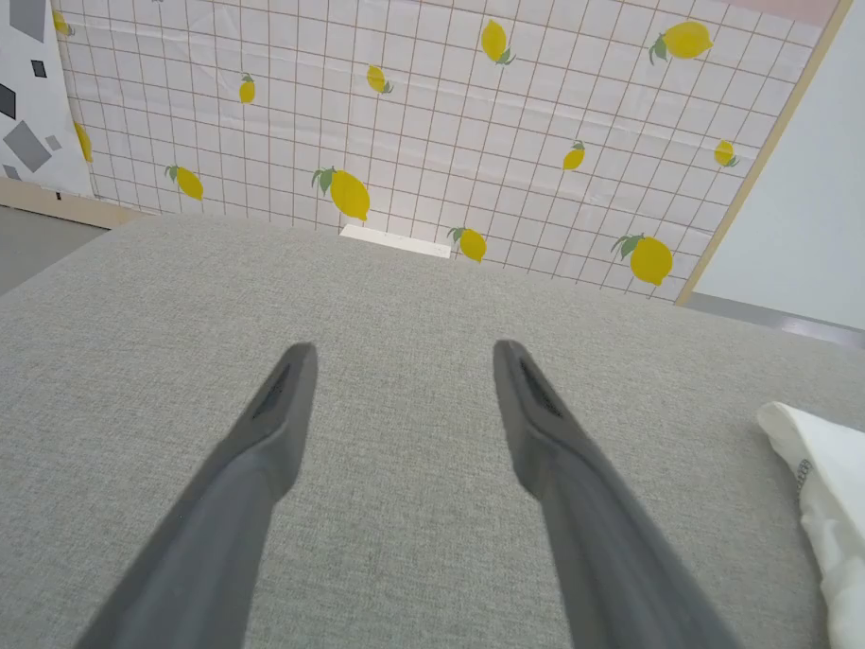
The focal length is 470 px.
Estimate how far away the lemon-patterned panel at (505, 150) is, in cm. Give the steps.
Actual size ≈ 126.8 cm
Edge pixels: (94, 150), (760, 150)
Size in pixels = 760 − 94 = 666 px
Distance from the camera = focal length × actual size ÷ size in pixels = 470 × 126.8 ÷ 666 = 89.5 cm
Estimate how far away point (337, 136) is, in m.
0.87
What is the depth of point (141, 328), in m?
0.29
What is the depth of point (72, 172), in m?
1.02
